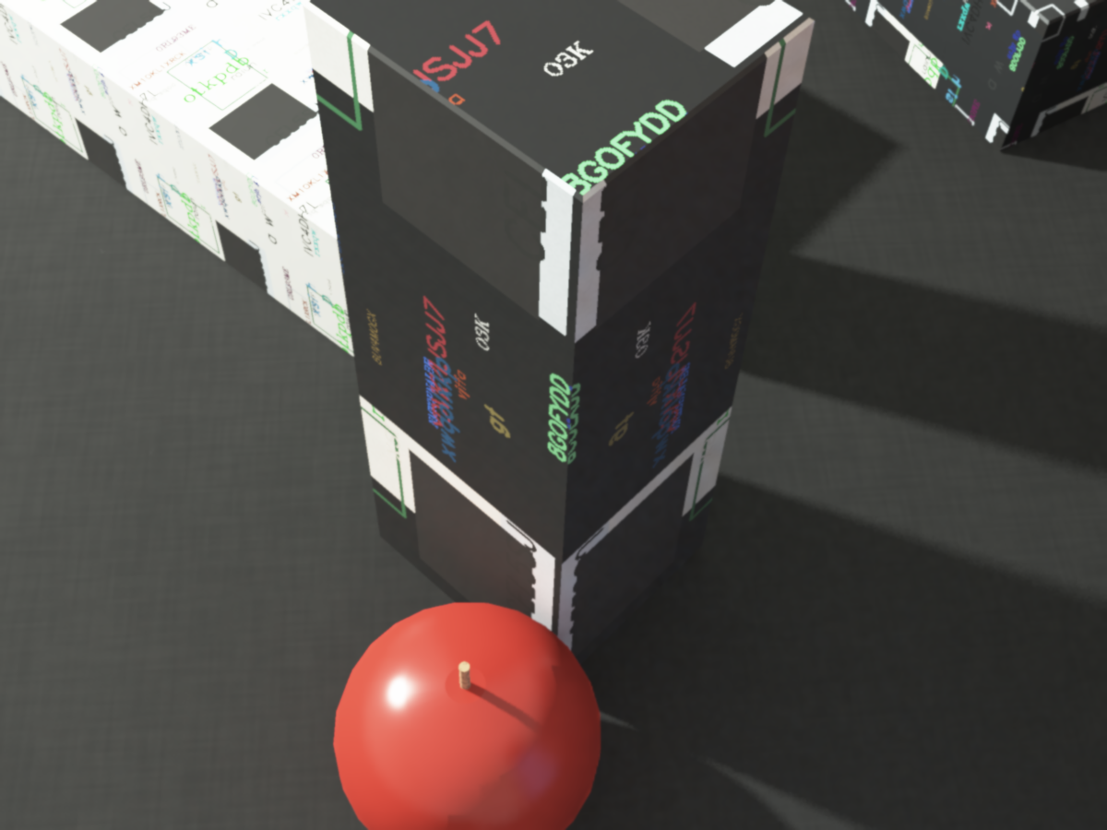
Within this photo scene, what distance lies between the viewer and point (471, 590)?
42.1 centimetres

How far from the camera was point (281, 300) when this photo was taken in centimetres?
49.9

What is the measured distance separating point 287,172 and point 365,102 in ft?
0.561

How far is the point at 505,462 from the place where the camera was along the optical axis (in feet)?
1.143

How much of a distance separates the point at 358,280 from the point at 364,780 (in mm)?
120

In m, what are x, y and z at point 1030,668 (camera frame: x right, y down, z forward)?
(0.139, 0.074, 0.432)

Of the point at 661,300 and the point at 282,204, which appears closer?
the point at 661,300

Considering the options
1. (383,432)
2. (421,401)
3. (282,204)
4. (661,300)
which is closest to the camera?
(661,300)

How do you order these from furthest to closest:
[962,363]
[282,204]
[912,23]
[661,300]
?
[912,23]
[962,363]
[282,204]
[661,300]

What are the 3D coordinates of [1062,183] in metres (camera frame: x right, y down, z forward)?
(0.185, -0.085, 0.542)

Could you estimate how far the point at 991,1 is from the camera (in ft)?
1.703

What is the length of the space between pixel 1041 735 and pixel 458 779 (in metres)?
0.175

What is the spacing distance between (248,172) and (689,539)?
174mm

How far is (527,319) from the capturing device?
0.974ft

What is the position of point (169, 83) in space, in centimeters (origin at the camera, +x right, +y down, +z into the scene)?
(-12.3, -10.6, 47.5)

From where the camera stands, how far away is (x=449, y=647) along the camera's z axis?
36.4cm

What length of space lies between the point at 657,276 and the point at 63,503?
0.779 ft

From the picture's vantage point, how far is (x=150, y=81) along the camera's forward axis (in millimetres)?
475

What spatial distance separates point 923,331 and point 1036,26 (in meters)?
0.111

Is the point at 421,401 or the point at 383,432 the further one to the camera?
the point at 383,432

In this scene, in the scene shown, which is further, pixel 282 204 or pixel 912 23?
pixel 912 23

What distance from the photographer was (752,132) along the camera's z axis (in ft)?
0.962

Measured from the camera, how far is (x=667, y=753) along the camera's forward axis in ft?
1.359
